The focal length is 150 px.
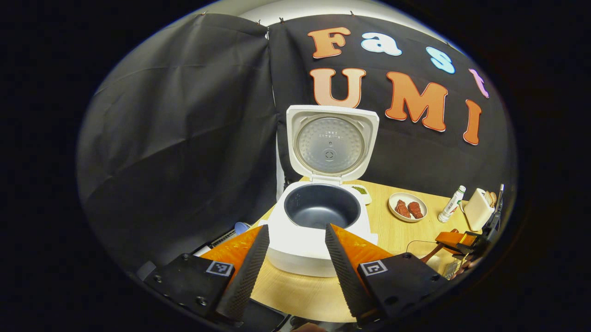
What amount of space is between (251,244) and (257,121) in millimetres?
887

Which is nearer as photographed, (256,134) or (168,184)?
(168,184)

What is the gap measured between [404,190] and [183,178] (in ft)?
3.46

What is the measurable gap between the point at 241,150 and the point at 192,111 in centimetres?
40.0

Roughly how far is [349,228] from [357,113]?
295mm

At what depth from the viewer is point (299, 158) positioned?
44.3cm

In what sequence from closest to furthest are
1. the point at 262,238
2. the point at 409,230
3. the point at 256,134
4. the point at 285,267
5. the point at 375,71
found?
the point at 262,238 → the point at 285,267 → the point at 409,230 → the point at 375,71 → the point at 256,134

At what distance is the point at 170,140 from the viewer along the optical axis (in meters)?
0.39

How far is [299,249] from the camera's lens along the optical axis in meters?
0.21

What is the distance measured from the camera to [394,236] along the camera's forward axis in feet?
1.20

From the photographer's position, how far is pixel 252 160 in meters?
0.91

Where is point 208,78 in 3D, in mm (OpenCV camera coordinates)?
(-385, -459, 452)

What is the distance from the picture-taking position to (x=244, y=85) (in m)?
0.67

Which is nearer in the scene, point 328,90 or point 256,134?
point 328,90

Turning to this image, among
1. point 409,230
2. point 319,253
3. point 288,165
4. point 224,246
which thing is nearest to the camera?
point 224,246

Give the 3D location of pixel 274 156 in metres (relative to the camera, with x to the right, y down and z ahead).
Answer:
(-0.158, -0.115, 1.136)

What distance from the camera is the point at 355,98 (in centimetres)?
64.5

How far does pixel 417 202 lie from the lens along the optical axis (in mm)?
490

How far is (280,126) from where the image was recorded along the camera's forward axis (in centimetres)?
102.0

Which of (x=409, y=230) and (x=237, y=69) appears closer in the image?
(x=409, y=230)

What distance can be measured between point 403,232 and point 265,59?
1.31 meters

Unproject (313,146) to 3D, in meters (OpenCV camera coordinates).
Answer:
(0.051, -0.073, 0.410)

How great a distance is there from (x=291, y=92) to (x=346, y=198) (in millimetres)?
832
